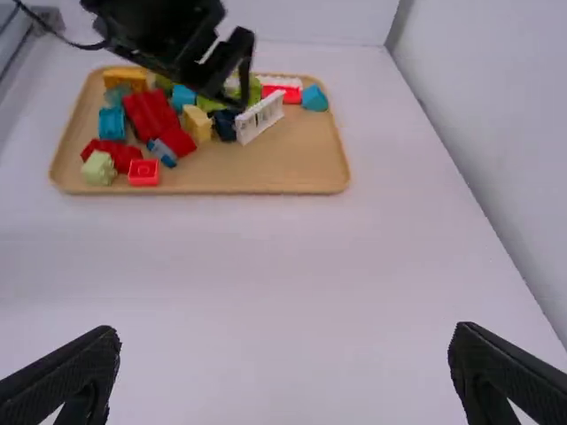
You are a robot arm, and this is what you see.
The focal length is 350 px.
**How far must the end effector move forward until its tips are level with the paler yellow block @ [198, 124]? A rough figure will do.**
roughly 40 centimetres

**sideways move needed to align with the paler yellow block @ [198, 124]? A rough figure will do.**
left: 12 centimetres

